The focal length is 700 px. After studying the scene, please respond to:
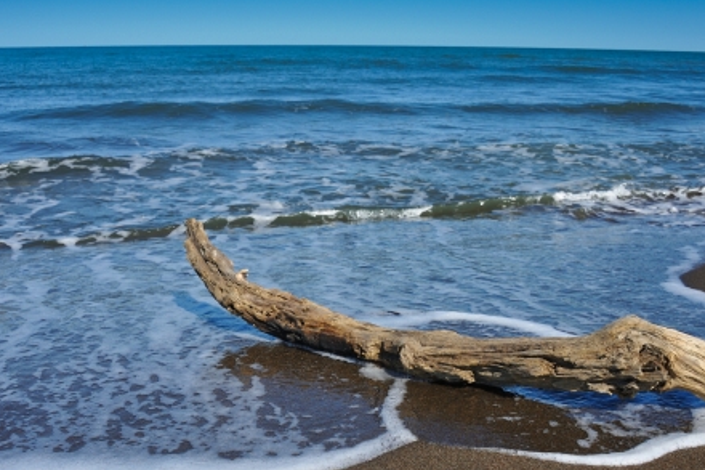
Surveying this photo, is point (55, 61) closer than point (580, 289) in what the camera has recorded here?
No

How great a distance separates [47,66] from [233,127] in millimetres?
34990

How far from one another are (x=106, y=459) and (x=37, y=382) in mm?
1380

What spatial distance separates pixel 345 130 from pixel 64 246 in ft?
37.3

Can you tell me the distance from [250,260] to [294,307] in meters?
3.08

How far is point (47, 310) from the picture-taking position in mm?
6476

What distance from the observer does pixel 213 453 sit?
4012 mm

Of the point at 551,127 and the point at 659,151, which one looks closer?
the point at 659,151

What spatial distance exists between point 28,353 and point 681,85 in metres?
37.9

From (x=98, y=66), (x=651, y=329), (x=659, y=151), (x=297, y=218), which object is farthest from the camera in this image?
(x=98, y=66)

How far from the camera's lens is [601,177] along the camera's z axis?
528 inches

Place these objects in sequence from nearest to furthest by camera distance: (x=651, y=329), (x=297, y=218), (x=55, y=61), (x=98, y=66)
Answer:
1. (x=651, y=329)
2. (x=297, y=218)
3. (x=98, y=66)
4. (x=55, y=61)

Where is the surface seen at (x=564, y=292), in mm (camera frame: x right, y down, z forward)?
(2033, 554, 6720)

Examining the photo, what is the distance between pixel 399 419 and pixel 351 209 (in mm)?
6410

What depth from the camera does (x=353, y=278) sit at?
7.37 m

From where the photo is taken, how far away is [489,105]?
25.7 metres

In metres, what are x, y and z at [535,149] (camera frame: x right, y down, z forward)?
(4.20, -1.94, 16.17)

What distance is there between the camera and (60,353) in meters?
5.50

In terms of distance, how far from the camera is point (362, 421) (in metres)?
4.36

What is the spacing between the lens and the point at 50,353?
18.1ft

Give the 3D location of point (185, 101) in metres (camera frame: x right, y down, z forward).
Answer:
(-5.96, -4.72, 25.22)

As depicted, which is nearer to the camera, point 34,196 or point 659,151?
point 34,196

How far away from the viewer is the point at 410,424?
4.26 metres
